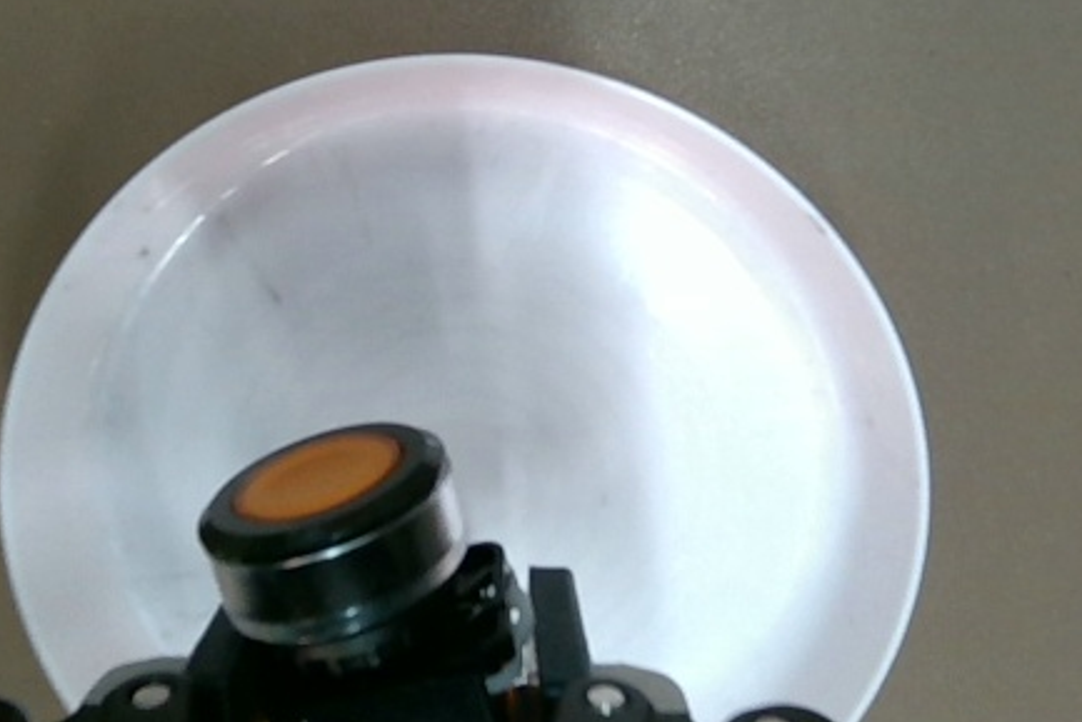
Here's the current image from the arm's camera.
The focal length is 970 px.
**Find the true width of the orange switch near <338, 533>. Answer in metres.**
0.033 m

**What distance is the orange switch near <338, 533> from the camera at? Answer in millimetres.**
121 mm

